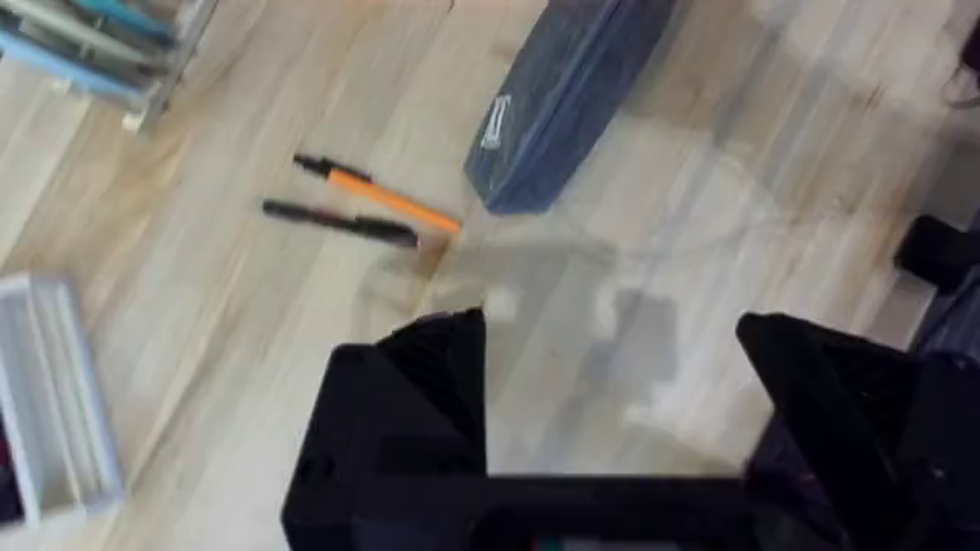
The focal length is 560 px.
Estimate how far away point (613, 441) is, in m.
0.441
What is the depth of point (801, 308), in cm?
44.1
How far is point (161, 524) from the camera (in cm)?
44.5
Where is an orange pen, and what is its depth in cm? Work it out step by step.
Pixel: (342, 175)
Opposite edges: (301, 154), (455, 231)
Span in the image = √((455 - 301)² + (231 - 154)²) = 172 px
Actual span ≈ 14.2 cm
Depth = focal length · actual span / span in the image = 560 · 14.2 / 172 = 46.2 cm
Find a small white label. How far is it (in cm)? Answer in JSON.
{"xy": [492, 135], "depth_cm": 41.5}
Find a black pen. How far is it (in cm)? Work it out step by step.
Pixel: (383, 230)
Opposite edges: (264, 203), (418, 239)
Span in the image = √((418 - 264)² + (239 - 203)²) = 158 px
Actual span ≈ 12.7 cm
Depth = focal length · actual span / span in the image = 560 · 12.7 / 158 = 45.0 cm
